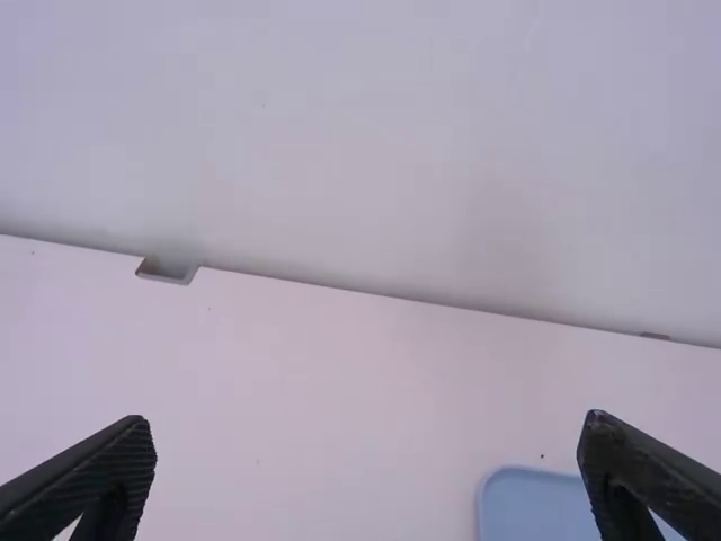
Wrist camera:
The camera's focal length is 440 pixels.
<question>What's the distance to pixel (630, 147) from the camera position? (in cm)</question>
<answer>Approximately 37.2 centimetres.</answer>
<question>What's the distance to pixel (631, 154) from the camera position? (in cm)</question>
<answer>Roughly 37.7 centimetres from the viewpoint.</answer>
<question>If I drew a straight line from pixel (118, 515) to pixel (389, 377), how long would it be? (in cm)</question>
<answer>I'd say 36.5 centimetres.</answer>
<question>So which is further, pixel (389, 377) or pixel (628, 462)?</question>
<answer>Pixel (389, 377) is further away.</answer>
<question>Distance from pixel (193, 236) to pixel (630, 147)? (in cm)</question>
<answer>Best guess: 45.1 centimetres.</answer>
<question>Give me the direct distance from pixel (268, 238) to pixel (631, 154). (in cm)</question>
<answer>I'd say 36.4 centimetres.</answer>
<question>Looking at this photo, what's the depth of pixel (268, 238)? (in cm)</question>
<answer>About 50.0 centimetres.</answer>
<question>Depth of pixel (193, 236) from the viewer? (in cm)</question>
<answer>It's about 51.3 centimetres away.</answer>
